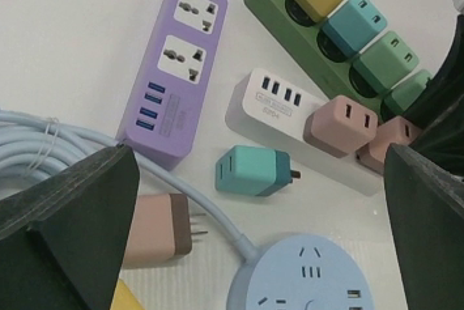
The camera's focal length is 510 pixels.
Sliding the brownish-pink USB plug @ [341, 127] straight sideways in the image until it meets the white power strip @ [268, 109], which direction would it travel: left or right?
Left
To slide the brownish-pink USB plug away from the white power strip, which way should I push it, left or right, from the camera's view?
Right
